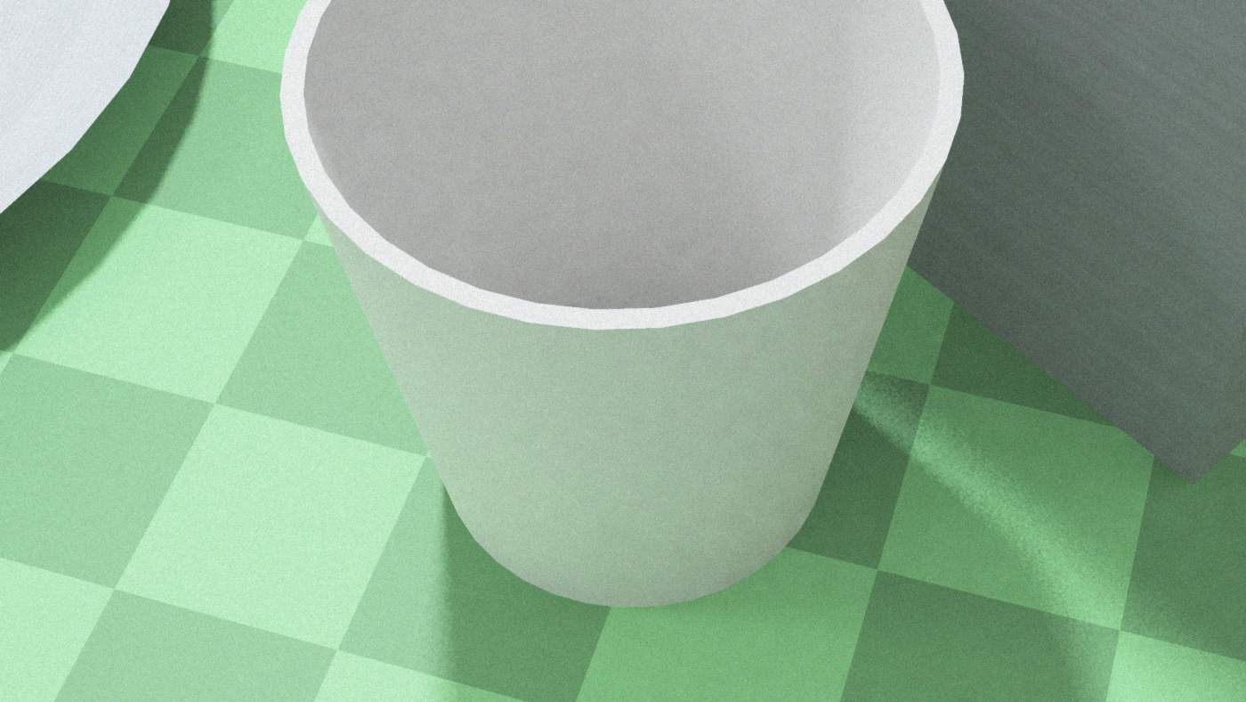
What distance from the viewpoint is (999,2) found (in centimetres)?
30.2

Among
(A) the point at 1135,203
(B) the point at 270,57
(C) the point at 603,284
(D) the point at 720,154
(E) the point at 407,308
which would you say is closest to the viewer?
(E) the point at 407,308

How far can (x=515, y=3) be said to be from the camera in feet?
1.017

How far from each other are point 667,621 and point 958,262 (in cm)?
8.0

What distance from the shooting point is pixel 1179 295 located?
1.008 feet

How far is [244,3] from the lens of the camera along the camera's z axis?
1.331ft

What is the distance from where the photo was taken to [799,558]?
0.324 metres

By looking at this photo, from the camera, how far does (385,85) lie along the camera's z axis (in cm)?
29.9

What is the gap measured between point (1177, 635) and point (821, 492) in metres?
0.058

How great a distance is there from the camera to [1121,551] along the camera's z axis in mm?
324

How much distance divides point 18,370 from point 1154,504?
0.187 m

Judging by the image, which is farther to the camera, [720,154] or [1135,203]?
[720,154]

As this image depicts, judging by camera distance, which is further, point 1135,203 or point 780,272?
point 780,272

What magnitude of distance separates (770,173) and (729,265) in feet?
0.075

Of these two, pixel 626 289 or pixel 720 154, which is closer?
pixel 720 154

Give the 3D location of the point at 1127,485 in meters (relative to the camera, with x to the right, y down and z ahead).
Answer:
(0.080, 0.021, 0.331)

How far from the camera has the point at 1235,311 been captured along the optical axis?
30.0cm

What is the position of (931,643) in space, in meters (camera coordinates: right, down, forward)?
(0.046, 0.044, 0.315)

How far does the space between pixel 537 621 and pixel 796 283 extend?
0.092 m

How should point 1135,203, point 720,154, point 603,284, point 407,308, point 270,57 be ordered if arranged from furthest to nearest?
point 270,57 → point 603,284 → point 720,154 → point 1135,203 → point 407,308

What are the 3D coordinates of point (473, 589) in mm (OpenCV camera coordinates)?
(-23, 37, 322)

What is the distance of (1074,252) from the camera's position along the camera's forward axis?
32.1cm

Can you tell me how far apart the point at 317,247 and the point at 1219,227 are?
15.5cm
